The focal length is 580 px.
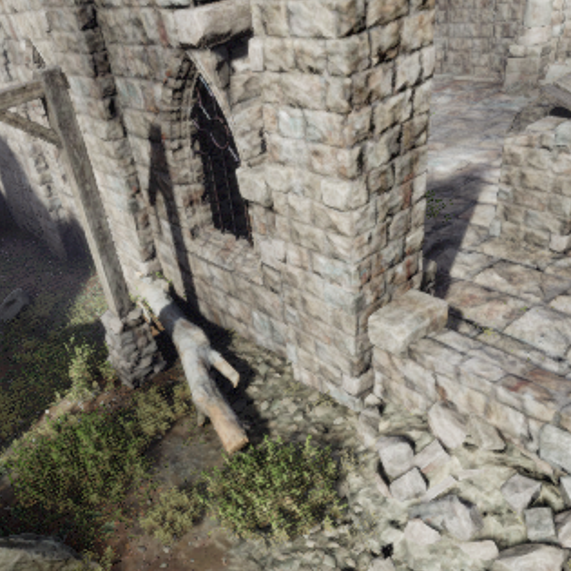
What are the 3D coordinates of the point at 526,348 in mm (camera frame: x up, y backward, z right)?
(-948, -8438, 3326)

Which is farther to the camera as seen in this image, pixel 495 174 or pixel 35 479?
pixel 495 174

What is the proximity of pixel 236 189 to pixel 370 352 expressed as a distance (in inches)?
239

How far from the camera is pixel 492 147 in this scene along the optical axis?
610 inches

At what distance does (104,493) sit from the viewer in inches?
280

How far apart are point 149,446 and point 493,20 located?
18004mm

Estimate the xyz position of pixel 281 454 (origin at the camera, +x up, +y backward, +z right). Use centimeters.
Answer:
(-208, -690, -6)

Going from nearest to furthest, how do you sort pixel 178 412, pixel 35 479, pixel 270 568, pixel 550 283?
pixel 270 568
pixel 35 479
pixel 178 412
pixel 550 283

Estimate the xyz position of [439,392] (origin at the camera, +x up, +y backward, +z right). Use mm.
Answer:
(-1322, -7060, 1818)

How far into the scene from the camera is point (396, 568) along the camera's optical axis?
5.74 m

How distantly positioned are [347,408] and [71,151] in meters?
5.07

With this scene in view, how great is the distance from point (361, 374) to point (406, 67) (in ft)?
11.9

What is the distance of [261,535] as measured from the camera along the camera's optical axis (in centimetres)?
630

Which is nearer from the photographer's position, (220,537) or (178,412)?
(220,537)

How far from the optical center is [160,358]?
9.49 metres

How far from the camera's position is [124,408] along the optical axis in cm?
862

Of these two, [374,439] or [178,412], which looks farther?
[178,412]

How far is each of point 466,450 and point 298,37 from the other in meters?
4.67

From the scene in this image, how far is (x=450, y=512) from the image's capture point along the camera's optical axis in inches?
231

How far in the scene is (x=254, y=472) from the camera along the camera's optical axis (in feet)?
22.7

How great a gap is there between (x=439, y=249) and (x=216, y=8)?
5.88 m

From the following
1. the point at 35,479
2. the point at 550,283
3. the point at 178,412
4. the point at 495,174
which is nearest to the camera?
the point at 35,479

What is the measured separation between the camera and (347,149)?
6224mm
